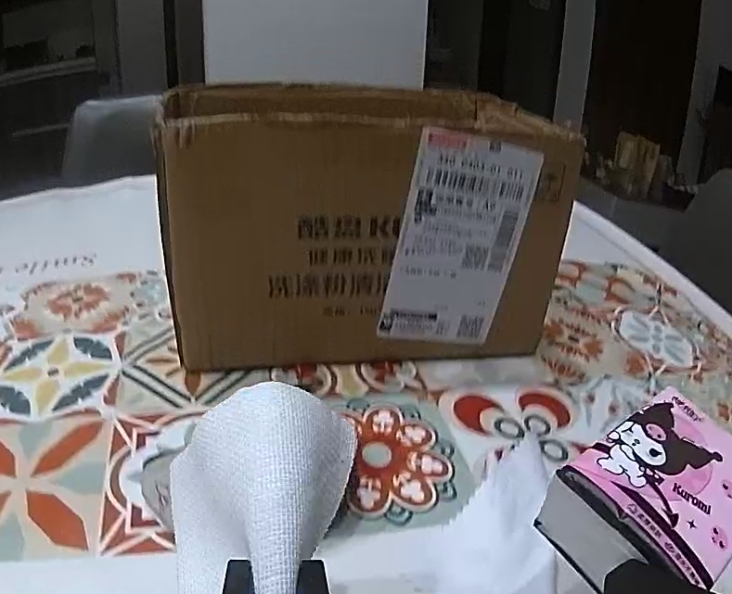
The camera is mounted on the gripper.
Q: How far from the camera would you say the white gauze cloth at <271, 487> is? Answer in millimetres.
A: 112
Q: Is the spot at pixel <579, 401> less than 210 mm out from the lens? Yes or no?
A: no
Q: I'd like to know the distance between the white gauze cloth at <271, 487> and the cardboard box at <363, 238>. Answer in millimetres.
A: 205
